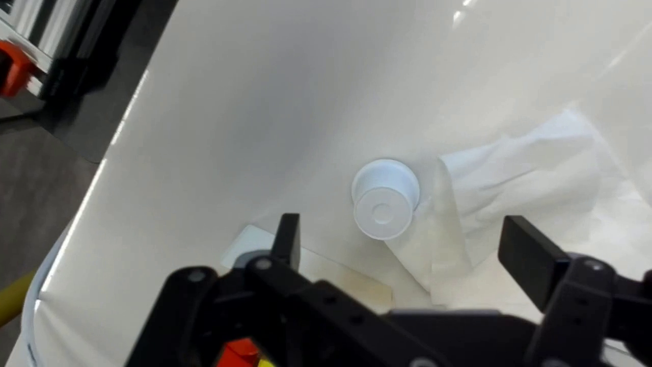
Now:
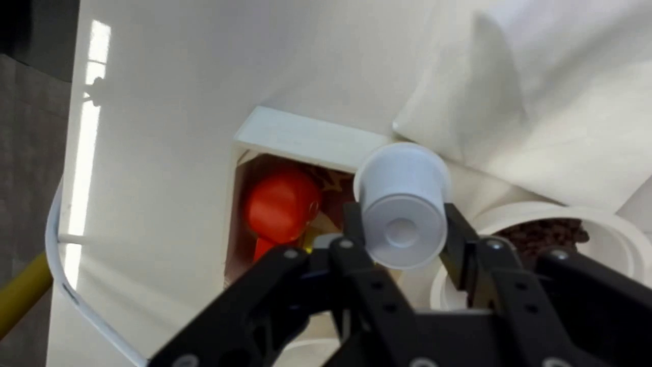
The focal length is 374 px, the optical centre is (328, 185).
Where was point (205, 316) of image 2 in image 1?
on the gripper
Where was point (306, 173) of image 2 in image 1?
hidden
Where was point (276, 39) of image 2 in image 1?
[277, 175]
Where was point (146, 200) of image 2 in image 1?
[130, 279]
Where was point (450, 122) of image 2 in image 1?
[414, 273]
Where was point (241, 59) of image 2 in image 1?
[244, 184]
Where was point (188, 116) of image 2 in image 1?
[187, 218]
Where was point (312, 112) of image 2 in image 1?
hidden
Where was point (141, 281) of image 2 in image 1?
[104, 351]
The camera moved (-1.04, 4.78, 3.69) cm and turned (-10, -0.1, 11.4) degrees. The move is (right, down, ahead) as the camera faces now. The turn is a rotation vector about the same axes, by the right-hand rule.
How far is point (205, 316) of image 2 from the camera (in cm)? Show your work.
Match in image 1: it moves with the camera, so can't triangulate
Estimated depth ≈ 9.2 cm
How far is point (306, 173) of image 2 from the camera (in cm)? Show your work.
Match in image 1: hidden, so can't triangulate
Estimated depth ≈ 27.8 cm
